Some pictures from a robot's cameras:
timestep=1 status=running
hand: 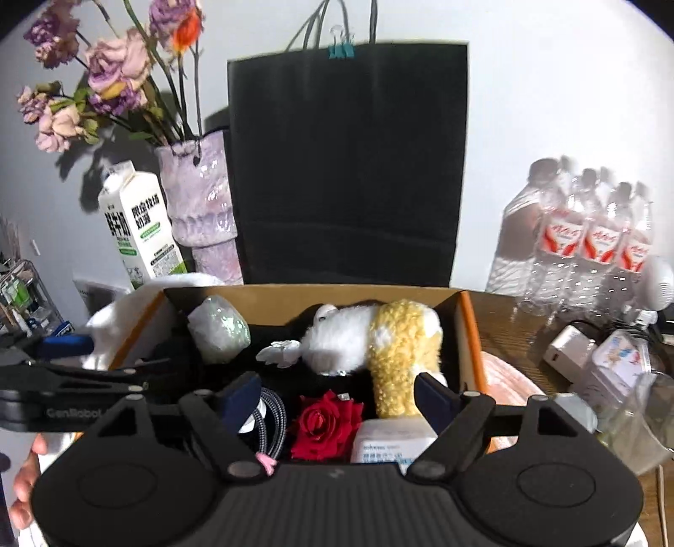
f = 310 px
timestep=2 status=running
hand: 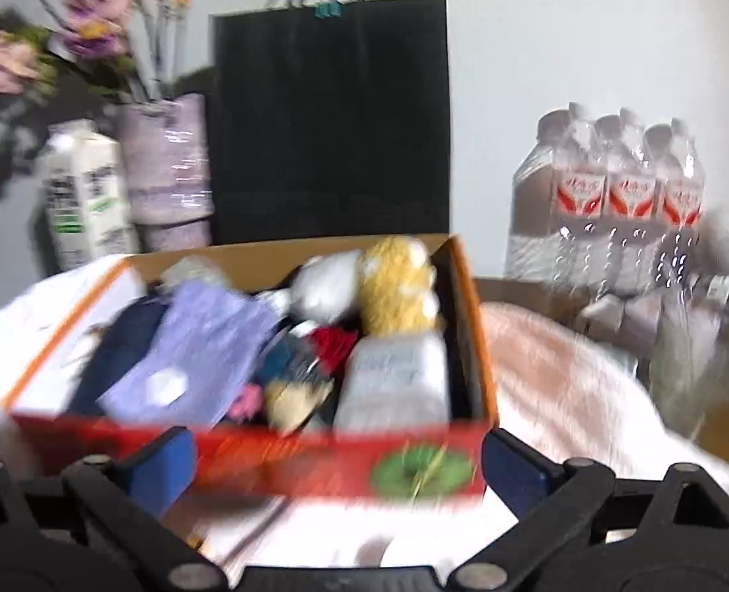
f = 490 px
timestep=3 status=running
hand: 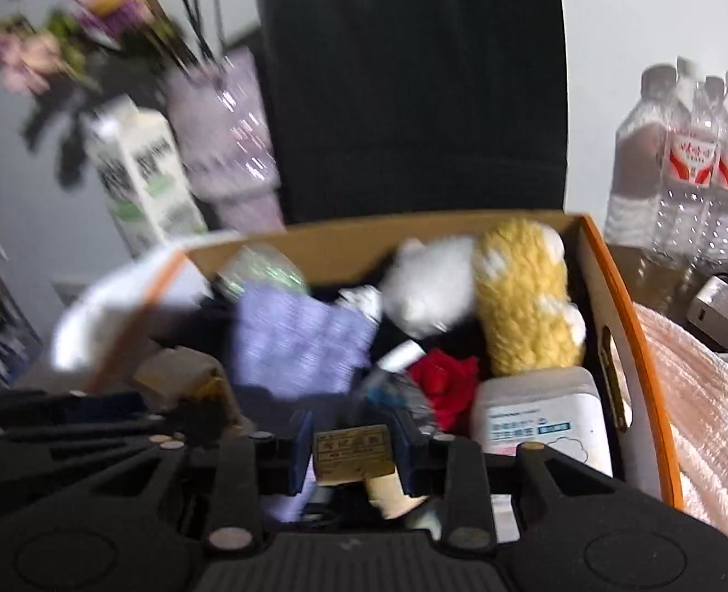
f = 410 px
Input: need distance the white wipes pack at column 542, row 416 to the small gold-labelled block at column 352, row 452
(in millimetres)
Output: Approx. 91 mm.
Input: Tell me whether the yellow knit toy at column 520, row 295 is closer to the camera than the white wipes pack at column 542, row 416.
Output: No.
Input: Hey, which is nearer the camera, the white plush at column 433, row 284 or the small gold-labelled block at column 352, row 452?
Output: The small gold-labelled block.
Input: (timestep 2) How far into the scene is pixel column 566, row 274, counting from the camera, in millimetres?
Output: Approx. 567 mm.
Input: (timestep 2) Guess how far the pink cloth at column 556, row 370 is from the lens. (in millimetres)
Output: Approx. 330 mm.
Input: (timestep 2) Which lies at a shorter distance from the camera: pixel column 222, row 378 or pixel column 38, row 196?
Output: Pixel column 222, row 378.
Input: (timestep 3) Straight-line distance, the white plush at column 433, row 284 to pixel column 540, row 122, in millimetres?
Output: Approx. 154 mm.
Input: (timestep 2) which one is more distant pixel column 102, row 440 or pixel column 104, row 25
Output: Pixel column 104, row 25.
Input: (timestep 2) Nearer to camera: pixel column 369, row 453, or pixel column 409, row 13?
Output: Pixel column 369, row 453.
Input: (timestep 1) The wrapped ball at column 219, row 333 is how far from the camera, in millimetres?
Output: Approx. 269 mm.
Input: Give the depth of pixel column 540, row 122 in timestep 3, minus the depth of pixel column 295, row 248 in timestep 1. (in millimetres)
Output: -97 mm.
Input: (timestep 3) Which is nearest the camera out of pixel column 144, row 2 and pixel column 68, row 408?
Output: Pixel column 68, row 408.
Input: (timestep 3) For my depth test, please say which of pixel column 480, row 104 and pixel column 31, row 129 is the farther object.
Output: Pixel column 31, row 129.
